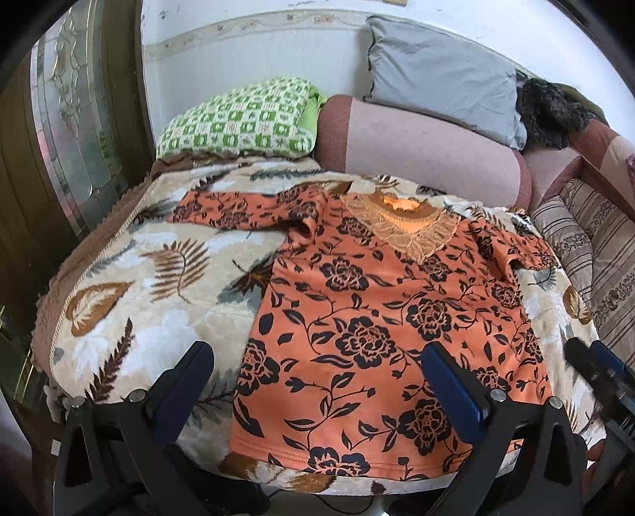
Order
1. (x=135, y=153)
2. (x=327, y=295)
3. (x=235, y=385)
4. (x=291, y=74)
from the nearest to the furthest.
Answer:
(x=235, y=385) < (x=327, y=295) < (x=291, y=74) < (x=135, y=153)

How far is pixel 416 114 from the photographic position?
63.6cm

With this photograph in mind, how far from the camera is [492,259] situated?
0.424 meters

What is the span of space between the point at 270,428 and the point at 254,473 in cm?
7.2

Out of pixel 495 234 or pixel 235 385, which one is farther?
pixel 495 234

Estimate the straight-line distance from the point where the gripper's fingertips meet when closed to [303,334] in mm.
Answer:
177

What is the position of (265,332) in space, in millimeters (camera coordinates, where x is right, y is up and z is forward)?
(-65, -75, 298)

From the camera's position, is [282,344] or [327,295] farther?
[327,295]

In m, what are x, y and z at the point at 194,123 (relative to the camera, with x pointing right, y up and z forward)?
(-0.371, 0.455, 0.573)

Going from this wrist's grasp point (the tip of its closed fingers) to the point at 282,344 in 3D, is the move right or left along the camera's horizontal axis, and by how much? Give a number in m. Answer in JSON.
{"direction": "left", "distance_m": 0.041}

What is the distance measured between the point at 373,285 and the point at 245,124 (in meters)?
0.556

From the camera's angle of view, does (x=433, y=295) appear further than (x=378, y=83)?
No

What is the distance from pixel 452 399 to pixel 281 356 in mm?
233

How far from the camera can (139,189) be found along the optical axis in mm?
538

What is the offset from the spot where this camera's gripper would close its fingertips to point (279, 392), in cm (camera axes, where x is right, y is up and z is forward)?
(-4.1, -10.0, 11.9)

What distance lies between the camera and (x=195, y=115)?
58.0 cm

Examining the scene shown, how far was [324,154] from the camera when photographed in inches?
27.03

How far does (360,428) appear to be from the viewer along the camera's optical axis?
224 mm

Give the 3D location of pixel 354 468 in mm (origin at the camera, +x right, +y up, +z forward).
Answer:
(41, -210, 197)

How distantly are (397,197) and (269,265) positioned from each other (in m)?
0.366

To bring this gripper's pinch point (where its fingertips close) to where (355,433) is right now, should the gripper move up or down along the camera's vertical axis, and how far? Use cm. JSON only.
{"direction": "down", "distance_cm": 14.0}

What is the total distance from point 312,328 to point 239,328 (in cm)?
9.7

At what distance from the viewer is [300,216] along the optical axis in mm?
390

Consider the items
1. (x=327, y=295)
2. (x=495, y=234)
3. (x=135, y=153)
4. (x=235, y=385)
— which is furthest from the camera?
(x=135, y=153)

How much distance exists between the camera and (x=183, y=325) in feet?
0.960

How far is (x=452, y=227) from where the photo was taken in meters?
0.505

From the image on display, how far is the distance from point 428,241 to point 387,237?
0.091m
